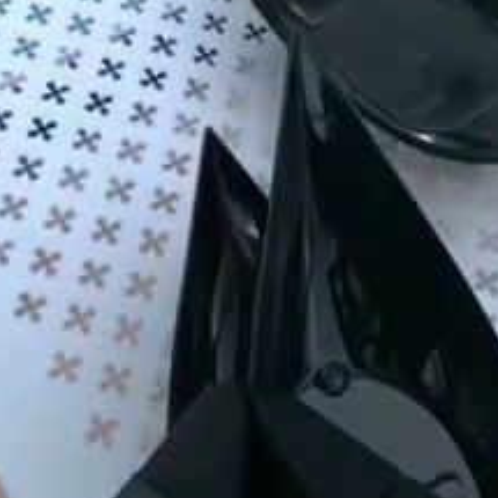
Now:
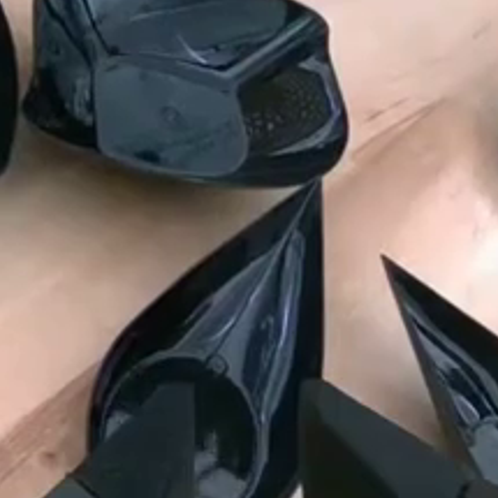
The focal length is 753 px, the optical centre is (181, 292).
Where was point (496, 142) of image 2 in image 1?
out of view
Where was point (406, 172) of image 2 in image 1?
out of view
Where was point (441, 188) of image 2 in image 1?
out of view
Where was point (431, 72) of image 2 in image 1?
out of view
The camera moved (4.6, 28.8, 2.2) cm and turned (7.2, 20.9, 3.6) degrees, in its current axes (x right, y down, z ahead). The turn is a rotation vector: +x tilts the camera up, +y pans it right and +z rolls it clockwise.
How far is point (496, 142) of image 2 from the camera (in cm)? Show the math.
Match in image 1: out of view, so can't triangulate
Depth by eye ≈ 28.3 cm
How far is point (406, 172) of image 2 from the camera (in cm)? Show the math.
Match in image 1: out of view, so can't triangulate
Depth by eye ≈ 25.2 cm
